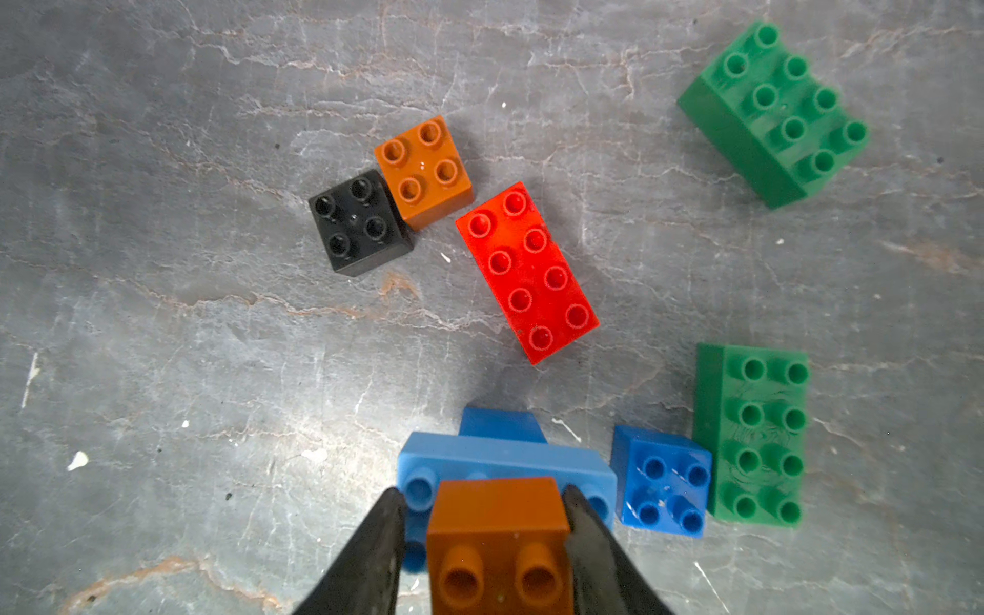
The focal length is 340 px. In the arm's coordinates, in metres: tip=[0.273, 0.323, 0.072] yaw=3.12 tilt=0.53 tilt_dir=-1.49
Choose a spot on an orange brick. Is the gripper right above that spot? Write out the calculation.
Orange brick: at (497, 511)
Going straight down, the gripper lands at: (484, 502)
Gap right in the picture ≈ 0.004 m
Gap up in the picture ≈ 0.004 m
Picture right, in the arm's axes = (cos(yaw), sin(yaw)) = (cos(3.12), sin(3.12)) = (-1.000, 0.022)
Picture up, in the arm's axes = (-sin(yaw), cos(yaw)) = (-0.022, -1.000)
Move = gap right × picture right + gap up × picture up = 0.004 × (-1.000, 0.022) + 0.004 × (-0.022, -1.000) = (-0.004, -0.004) m
New position = tip + move = (0.273, 0.323) + (-0.004, -0.004) = (0.269, 0.319) m
Distance to move = √((-0.004)² + (-0.004)²) = 0.006 m
Lined up (within 0.02 m)? 0.006 < 0.02, so yes
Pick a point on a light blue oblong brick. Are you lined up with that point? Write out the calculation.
Light blue oblong brick: at (500, 458)
Going straight down, the gripper lands at: (484, 502)
Gap right in the picture ≈ 0.005 m
Gap up in the picture ≈ 0.008 m
Picture right, in the arm's axes = (cos(yaw), sin(yaw)) = (cos(3.12), sin(3.12)) = (-1.000, 0.022)
Picture up, in the arm's axes = (-sin(yaw), cos(yaw)) = (-0.022, -1.000)
Move = gap right × picture right + gap up × picture up = 0.005 × (-1.000, 0.022) + 0.008 × (-0.022, -1.000) = (-0.005, -0.008) m
New position = tip + move = (0.273, 0.323) + (-0.005, -0.008) = (0.268, 0.315) m
Distance to move = √((-0.005)² + (-0.008)²) = 0.009 m
Lined up (within 0.02 m)? 0.009 < 0.02, so yes
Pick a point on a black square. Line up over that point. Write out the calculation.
Black square: at (360, 221)
Going straight down, the gripper lands at: (484, 502)
Gap right in the picture ≈ -0.054 m
Gap up in the picture ≈ 0.087 m
Picture right, in the arm's axes = (cos(yaw), sin(yaw)) = (cos(3.12), sin(3.12)) = (-1.000, 0.022)
Picture up, in the arm's axes = (-sin(yaw), cos(yaw)) = (-0.022, -1.000)
Move = gap right × picture right + gap up × picture up = -0.054 × (-1.000, 0.022) + 0.087 × (-0.022, -1.000) = (0.052, -0.088) m
New position = tip + move = (0.273, 0.323) + (0.052, -0.088) = (0.325, 0.235) m
Distance to move = √(0.052² + (-0.088)²) = 0.102 m
Already lined up (within 0.02 m)? 0.102 ≥ 0.02, so no
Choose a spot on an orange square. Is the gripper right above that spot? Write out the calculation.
Orange square: at (424, 170)
Going straight down, the gripper lands at: (484, 502)
Gap right in the picture ≈ -0.027 m
Gap up in the picture ≈ 0.105 m
Picture right, in the arm's axes = (cos(yaw), sin(yaw)) = (cos(3.12), sin(3.12)) = (-1.000, 0.022)
Picture up, in the arm's axes = (-sin(yaw), cos(yaw)) = (-0.022, -1.000)
Move = gap right × picture right + gap up × picture up = -0.027 × (-1.000, 0.022) + 0.105 × (-0.022, -1.000) = (0.025, -0.106) m
New position = tip + move = (0.273, 0.323) + (0.025, -0.106) = (0.298, 0.217) m
Distance to move = √(0.025² + (-0.106)²) = 0.109 m
Lined up (within 0.02 m)? 0.109 ≥ 0.02, so no
